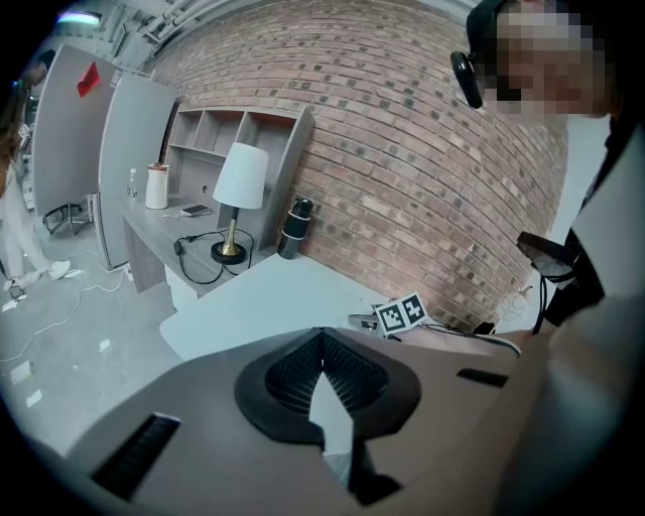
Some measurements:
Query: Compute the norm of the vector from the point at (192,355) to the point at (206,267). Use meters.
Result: 0.297m.
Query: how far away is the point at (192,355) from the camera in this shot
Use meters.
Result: 0.200m.
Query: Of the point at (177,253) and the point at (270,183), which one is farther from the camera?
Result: The point at (270,183).
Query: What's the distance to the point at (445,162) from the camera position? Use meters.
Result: 0.449m.
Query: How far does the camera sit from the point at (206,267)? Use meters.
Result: 0.423m.
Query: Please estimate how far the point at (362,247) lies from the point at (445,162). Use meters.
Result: 0.503m.
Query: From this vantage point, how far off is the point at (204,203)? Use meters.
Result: 0.779m.
